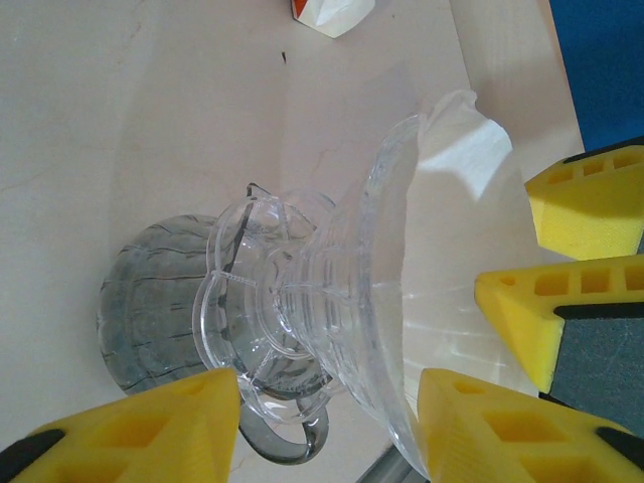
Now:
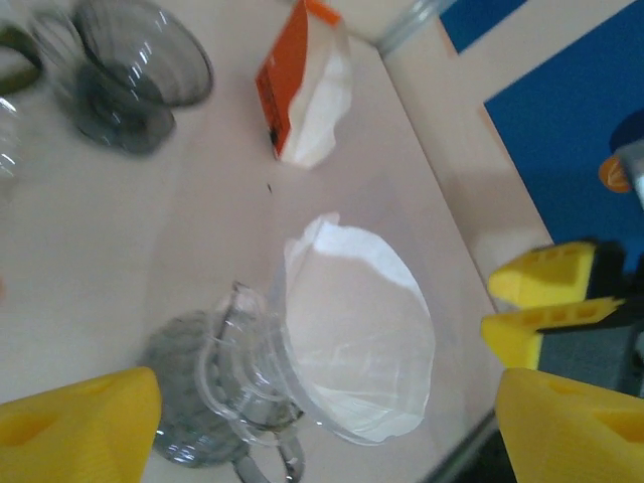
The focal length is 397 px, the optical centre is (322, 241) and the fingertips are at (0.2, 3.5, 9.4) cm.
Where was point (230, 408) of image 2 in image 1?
[239, 370]
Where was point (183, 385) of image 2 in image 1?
[171, 325]
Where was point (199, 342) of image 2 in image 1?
[195, 267]
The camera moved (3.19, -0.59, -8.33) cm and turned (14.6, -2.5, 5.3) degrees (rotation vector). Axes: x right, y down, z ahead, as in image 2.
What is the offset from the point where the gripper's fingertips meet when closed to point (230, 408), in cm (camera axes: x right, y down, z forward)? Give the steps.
Same point in image 1: (239, 370)
Lens distortion: small
Without the rotation = (239, 370) rotated by (-14.6, 2.5, -5.3) degrees = (266, 501)
Disparity in y = 501 - 408 = 93 px
Pixels from centre = 501 - 241 = 260 px
Depth = (focal length × move down - pixels from centre × move ahead) / disparity = (397 × (-0.59) - 260 × (-8.33)) / 93 = (-234.23 - (-2165.8)) / 93 = 1931.57 / 93 = 20.8 cm
Right of the camera = (x - centre x) × depth / focal length = (230 - 322) × 20.8 / 397 = -4.8 cm
Down from the camera = (y - centre y) × depth / focal length = (408 - 241) × 20.8 / 397 = 8.7 cm
From the fingertips = (right, down, depth) - fingertips = (-4.8, 8.7, 20.8) - (0.2, 3.5, 9.4) = (-5.0, 5.2, 11.4) cm
If I closed now, would that point be between the fingertips? no
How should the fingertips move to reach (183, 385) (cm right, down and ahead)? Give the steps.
Same point in image 1: (171, 325)
Lens distortion: small
Without the rotation = (171, 325) rotated by (-14.6, 2.5, -5.3) degrees = (191, 451)
Disparity in y = 451 - 385 = 66 px
Pixels from centre = 451 - 241 = 210 px
Depth = (focal length × move down - pixels from centre × move ahead) / disparity = (397 × (-0.59) - 210 × (-8.33)) / 66 = (-234.23 - (-1749.3)) / 66 = 1515.07 / 66 = 23.0 cm
Right of the camera ≈ -8.1 cm
Down from the camera ≈ 8.5 cm
From the fingertips = (right, down, depth) - fingertips = (-8.1, 8.5, 23.0) - (0.2, 3.5, 9.4) = (-8.3, 5.0, 13.6) cm
If I closed now, would that point be between the fingertips? no
